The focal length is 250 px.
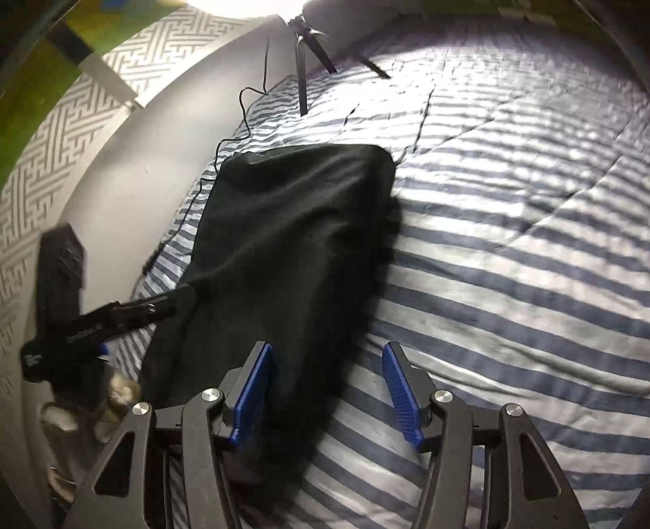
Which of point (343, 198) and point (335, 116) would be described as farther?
point (335, 116)

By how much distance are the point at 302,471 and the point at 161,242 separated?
1.466 ft

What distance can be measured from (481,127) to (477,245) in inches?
5.18

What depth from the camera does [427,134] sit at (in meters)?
0.18

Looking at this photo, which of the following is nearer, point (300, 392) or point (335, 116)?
point (300, 392)

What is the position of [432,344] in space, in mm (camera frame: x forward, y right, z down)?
(130, 62, 38)

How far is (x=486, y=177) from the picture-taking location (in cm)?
14.9

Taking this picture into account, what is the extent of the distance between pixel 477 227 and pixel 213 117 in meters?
0.54

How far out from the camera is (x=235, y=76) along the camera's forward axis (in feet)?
1.31

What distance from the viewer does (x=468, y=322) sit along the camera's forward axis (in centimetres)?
12.4

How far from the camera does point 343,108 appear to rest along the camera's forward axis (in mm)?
272

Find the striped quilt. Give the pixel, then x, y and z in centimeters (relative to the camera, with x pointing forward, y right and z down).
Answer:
(508, 244), at (12.6, 11.8, -2.1)

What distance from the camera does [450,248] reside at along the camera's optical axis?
0.15 m

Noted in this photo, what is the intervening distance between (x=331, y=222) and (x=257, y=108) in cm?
51.9

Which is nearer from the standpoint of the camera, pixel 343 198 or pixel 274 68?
pixel 343 198

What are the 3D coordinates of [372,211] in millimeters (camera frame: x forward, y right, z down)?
(146, 29, -41)

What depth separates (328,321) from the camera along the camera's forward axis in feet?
0.42

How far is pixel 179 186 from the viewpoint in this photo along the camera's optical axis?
0.41m
